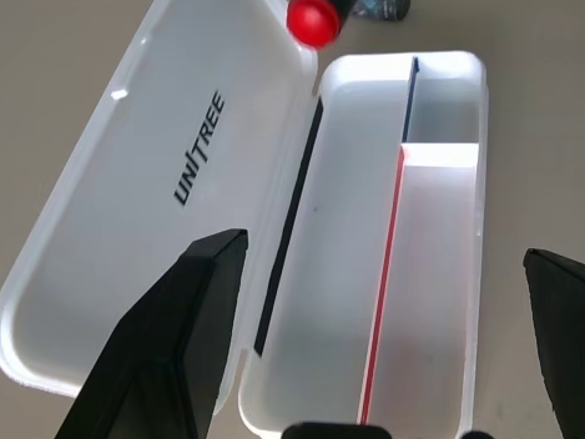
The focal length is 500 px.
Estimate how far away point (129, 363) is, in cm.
7.6
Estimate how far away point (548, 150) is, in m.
0.234
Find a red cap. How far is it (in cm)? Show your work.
Pixel: (312, 18)
Edges: (295, 37), (330, 3)
Span in pixels = sqrt((330 - 295)^2 + (37 - 3)^2) = 49 px
Actual span: about 1.7 cm
Depth = focal length * actual span / span in pixels = 500 * 1.7 / 49 = 17.3 cm
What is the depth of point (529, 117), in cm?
24.6
